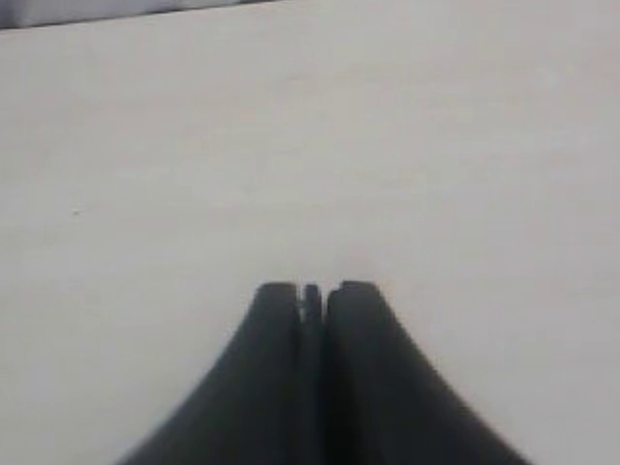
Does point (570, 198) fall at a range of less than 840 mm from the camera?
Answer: yep
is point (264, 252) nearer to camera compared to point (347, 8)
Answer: yep
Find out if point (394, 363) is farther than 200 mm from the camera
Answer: nope
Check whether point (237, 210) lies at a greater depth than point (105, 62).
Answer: nope
